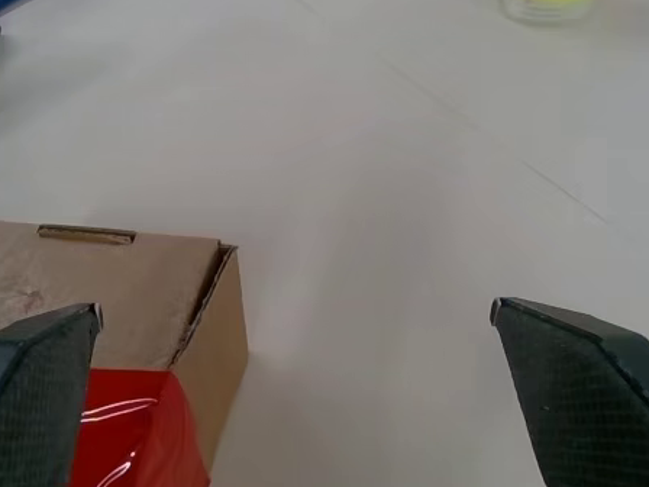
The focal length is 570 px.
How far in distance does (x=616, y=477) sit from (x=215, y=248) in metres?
0.121

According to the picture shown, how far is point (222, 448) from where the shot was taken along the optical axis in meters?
0.187

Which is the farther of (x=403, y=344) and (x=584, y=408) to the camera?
(x=403, y=344)

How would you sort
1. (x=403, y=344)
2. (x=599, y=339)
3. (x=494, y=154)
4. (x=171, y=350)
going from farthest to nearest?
(x=494, y=154) → (x=403, y=344) → (x=171, y=350) → (x=599, y=339)

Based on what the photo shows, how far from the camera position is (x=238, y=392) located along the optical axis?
0.663 feet

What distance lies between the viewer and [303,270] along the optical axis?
9.55 inches

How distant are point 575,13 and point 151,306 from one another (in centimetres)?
34.2

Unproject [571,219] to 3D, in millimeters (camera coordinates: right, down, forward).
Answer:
(107, -10, 261)

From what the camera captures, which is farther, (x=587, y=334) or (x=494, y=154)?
(x=494, y=154)

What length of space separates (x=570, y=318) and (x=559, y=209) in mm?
193

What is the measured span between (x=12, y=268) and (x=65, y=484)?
0.108m

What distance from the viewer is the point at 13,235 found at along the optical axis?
17.7cm

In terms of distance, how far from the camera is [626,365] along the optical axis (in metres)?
0.071

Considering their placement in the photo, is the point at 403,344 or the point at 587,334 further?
the point at 403,344

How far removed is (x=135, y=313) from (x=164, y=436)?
0.123 ft

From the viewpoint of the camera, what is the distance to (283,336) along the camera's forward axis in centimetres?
22.0

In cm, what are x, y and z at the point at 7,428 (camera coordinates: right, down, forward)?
(-3.7, 2.1, 6.2)

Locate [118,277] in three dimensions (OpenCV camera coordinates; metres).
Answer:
(-0.060, 0.010, 0.163)

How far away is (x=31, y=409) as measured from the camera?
2.72 inches

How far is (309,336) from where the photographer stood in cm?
21.9

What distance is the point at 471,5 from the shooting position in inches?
16.06

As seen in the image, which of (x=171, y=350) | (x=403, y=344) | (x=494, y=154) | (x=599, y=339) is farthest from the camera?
(x=494, y=154)

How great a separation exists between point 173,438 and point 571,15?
36.1cm
